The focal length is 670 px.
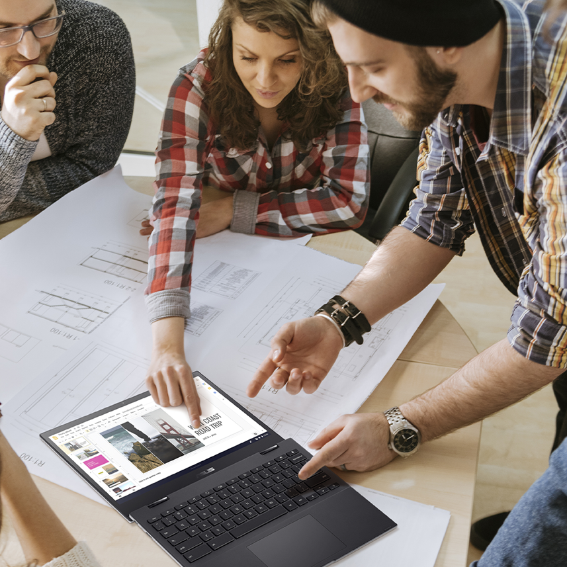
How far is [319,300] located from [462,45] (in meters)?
0.58

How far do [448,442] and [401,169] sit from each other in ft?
3.02

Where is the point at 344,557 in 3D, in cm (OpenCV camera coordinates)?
(8, 36, 88)

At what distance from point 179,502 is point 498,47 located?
2.62 ft

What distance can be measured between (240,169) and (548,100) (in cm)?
90

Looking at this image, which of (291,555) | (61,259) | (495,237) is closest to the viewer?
(291,555)

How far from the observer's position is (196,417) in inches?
41.9

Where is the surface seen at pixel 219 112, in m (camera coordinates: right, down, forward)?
(-0.15, -0.39, 1.52)

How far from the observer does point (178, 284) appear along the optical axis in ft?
4.26

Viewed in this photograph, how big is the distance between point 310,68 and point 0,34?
2.24ft

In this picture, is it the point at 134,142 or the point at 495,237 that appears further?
the point at 134,142

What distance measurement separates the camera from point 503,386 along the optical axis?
1.01m

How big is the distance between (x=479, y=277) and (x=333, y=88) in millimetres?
1538

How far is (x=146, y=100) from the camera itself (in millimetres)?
3723

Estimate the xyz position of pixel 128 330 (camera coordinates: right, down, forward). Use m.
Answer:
(-0.29, 0.09, 1.27)

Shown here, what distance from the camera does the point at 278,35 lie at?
137cm

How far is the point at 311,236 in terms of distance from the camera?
1578 millimetres

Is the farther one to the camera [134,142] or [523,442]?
[134,142]

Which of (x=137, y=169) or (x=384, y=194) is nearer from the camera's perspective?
(x=384, y=194)

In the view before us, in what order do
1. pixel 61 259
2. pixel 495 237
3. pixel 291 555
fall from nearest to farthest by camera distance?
pixel 291 555 → pixel 495 237 → pixel 61 259

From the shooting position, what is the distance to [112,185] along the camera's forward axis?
1.68m

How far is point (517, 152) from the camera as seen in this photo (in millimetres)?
984

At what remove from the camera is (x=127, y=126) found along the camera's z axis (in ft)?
6.00
